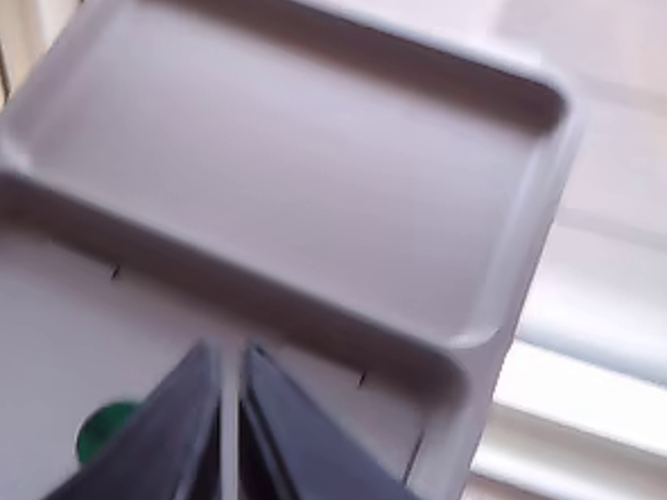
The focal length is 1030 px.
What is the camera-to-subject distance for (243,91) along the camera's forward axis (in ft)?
1.68

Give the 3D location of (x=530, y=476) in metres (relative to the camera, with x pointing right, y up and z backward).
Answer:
(0.216, -0.250, -1.216)

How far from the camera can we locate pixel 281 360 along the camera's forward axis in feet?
1.44

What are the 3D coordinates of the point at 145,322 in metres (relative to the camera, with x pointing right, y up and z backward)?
(-0.081, -0.032, -0.443)

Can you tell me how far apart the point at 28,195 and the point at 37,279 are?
4.1 centimetres

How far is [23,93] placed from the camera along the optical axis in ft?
1.58

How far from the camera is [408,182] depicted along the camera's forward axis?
491 mm

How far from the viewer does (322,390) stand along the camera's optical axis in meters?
0.43

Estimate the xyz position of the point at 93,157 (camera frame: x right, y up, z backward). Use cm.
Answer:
(-11.4, 4.4, -48.0)

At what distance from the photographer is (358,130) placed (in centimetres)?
50.5

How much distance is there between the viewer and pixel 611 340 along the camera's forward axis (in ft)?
3.84

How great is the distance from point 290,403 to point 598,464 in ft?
3.86

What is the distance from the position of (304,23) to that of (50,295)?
7.69 inches

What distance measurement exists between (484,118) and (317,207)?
3.93 inches

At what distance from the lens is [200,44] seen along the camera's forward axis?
1.723ft

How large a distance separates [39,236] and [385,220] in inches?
6.25

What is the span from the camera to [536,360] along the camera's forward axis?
1.23 metres

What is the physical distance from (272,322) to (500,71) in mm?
176
